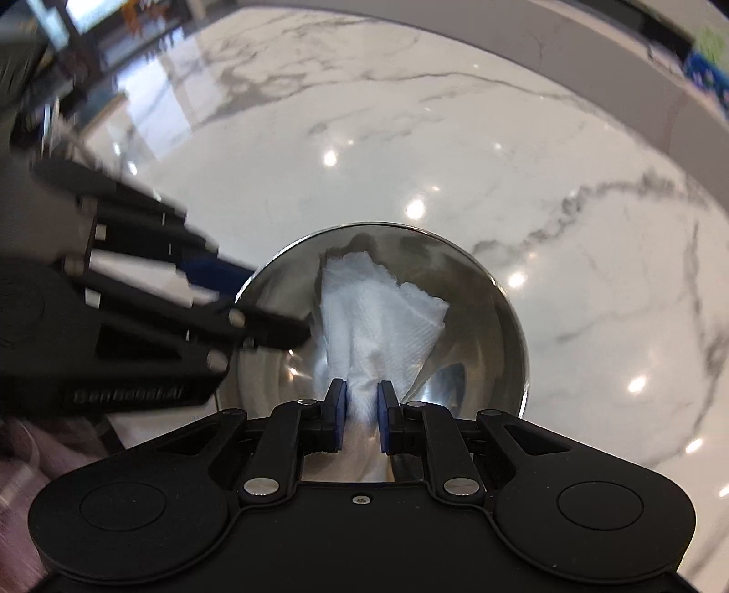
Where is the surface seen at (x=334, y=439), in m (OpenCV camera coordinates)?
(-0.008, 0.038, 0.094)

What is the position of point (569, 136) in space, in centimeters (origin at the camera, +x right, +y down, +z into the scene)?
(21.4, -17.6, 27.2)

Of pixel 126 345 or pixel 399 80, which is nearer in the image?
pixel 126 345

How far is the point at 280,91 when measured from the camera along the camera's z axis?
32.2 centimetres

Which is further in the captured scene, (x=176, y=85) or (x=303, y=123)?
(x=176, y=85)

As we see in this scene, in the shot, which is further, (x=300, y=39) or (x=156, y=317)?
(x=300, y=39)

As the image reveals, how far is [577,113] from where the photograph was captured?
289 mm

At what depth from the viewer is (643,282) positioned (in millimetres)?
208

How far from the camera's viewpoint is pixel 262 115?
0.305m

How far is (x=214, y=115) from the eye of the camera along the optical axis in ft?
1.039

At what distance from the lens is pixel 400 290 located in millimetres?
154

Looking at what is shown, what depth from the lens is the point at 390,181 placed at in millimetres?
255

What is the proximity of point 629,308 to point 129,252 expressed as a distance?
0.315m

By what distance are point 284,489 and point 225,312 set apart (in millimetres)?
78

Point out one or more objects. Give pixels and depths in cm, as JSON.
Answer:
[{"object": "white paper towel", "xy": [374, 319], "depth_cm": 15.3}, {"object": "steel bowl", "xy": [492, 329], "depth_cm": 13.7}]

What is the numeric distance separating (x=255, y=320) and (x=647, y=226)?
13.09 inches

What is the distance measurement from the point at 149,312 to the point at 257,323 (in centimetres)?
4.8

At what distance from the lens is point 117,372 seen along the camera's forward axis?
0.065 m
